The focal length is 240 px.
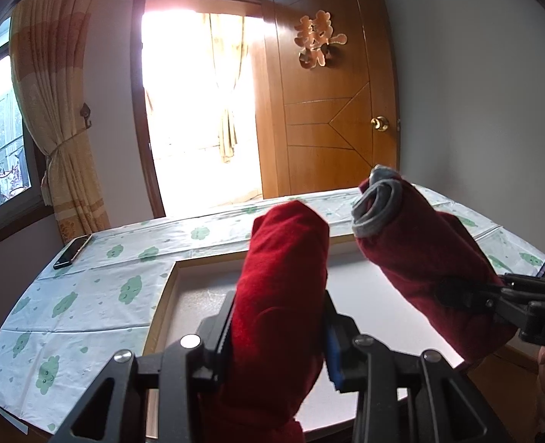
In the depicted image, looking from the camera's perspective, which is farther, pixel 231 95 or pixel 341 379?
pixel 231 95

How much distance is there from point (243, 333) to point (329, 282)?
0.244 m

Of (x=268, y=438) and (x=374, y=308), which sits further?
(x=374, y=308)

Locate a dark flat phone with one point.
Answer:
(73,252)

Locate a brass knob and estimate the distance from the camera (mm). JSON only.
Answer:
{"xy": [379, 123], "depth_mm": 841}

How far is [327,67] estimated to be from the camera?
954 mm

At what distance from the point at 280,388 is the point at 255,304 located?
0.117 feet

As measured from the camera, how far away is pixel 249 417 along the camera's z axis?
0.062m

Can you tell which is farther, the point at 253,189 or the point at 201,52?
the point at 253,189

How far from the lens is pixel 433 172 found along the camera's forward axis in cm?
81.0

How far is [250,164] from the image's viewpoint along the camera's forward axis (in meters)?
3.150

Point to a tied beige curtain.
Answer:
[55,130]

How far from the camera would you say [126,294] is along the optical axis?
31.2 centimetres

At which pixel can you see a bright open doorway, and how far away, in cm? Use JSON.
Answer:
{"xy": [193, 110], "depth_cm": 253.1}

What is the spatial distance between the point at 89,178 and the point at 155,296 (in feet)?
3.064

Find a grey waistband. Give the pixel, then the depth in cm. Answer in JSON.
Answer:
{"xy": [384, 207], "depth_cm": 12.8}

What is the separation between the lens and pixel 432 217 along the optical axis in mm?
118

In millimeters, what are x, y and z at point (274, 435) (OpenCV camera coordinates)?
(0, 80, 61)

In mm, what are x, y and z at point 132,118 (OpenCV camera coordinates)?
(-695, -526, 931)

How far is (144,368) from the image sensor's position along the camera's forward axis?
0.063 meters

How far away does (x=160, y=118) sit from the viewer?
233.6cm

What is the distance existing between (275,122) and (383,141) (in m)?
0.722
